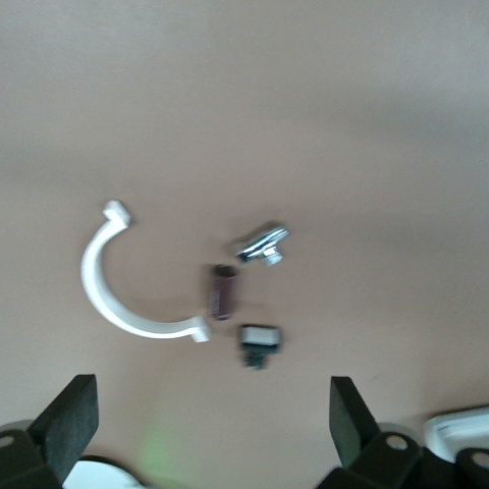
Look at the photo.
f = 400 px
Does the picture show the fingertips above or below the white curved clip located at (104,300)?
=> below
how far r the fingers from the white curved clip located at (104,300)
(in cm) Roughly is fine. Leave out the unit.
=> 35
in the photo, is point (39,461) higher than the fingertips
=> no
